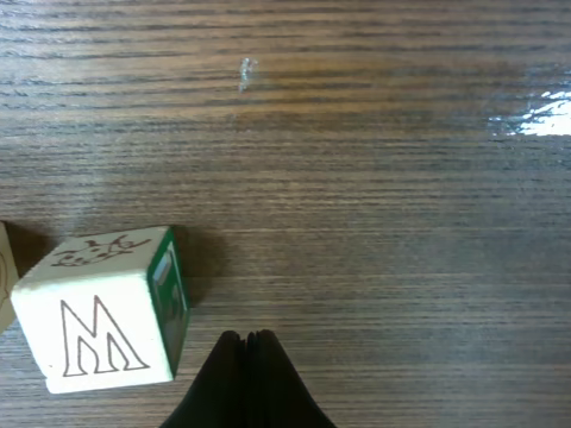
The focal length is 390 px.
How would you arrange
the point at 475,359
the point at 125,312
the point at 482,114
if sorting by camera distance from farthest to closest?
the point at 475,359
the point at 482,114
the point at 125,312

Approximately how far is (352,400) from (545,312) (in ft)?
0.217

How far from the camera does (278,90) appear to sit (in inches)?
3.79

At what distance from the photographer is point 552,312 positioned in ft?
0.411

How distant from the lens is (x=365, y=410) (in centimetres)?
13.4

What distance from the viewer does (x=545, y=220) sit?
0.375ft

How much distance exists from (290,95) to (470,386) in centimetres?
11.2

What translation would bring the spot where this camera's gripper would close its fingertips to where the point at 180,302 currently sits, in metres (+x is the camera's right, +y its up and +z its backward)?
(-0.019, 0.010, -0.008)

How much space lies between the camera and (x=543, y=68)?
0.100m

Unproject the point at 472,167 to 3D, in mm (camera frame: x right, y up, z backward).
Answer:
(50, 13, -107)

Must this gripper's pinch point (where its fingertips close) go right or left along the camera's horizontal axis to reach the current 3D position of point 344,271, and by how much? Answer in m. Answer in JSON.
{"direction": "right", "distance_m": 0.026}

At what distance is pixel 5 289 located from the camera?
10.0 centimetres

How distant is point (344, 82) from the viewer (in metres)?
0.097

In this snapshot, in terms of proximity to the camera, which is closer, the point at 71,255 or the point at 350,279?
the point at 71,255

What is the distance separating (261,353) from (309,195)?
0.148 feet

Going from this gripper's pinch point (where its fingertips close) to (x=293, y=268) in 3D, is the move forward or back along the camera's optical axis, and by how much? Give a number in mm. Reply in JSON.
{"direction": "forward", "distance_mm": 19}

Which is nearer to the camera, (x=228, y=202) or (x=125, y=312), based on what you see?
(x=125, y=312)

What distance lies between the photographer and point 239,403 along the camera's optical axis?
0.070 metres

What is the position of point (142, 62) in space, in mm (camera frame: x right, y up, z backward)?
(-35, 37, -91)

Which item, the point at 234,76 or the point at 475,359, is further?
the point at 475,359

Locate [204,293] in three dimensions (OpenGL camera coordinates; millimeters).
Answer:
(-24, -24, -114)

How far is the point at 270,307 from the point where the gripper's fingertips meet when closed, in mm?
24

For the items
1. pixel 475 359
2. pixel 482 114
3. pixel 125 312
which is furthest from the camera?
pixel 475 359

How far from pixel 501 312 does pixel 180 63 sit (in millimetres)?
118

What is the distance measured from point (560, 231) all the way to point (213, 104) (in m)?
0.103

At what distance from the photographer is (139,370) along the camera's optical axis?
0.279 feet
